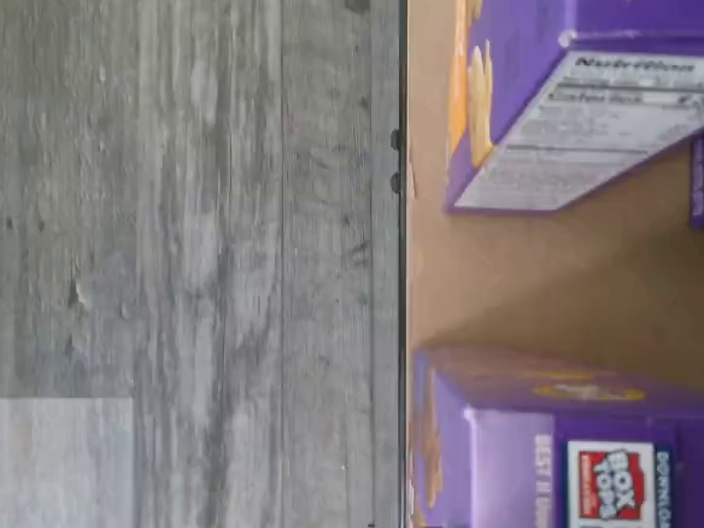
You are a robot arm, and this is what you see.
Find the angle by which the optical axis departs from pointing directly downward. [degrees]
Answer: 5°.
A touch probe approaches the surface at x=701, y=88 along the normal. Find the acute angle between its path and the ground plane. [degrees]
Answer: 0°.
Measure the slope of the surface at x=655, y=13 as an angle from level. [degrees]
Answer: 3°.
